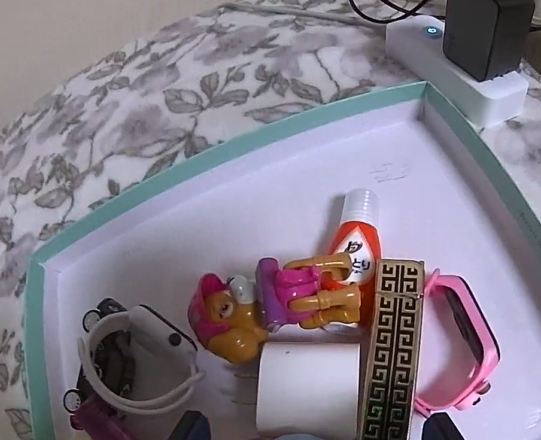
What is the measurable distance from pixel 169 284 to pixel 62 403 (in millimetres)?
108

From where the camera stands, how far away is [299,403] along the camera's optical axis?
133 mm

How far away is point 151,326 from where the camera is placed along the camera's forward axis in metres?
0.16

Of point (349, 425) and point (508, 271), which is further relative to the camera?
point (508, 271)

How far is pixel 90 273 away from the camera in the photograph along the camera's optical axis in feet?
0.78

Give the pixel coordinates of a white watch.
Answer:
(137,357)

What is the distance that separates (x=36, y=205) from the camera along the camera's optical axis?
30.7 cm

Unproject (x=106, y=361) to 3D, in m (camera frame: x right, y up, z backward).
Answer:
(-0.086, -0.067, -0.167)

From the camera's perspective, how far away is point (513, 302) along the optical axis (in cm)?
15.6

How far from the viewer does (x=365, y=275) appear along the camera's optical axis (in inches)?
6.39

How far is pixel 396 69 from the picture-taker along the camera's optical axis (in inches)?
10.62

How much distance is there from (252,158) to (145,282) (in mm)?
101

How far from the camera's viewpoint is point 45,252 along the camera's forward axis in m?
0.23

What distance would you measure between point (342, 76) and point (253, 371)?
227 millimetres

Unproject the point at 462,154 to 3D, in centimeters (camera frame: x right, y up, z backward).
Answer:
(11.2, 4.5, -20.0)

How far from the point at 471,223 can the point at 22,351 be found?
324mm

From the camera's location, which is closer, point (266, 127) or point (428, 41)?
point (266, 127)

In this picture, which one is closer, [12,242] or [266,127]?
[266,127]
